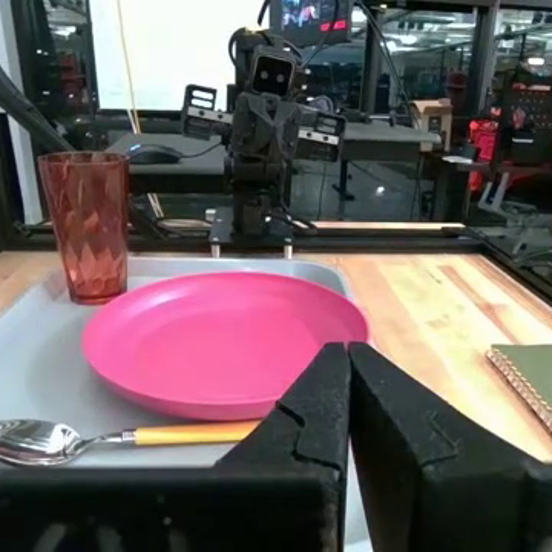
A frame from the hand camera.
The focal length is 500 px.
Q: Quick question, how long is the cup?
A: 0.169 meters
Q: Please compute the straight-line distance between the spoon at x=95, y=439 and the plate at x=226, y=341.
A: 0.163 meters
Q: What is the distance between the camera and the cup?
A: 0.532 meters
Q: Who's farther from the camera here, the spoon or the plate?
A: The plate
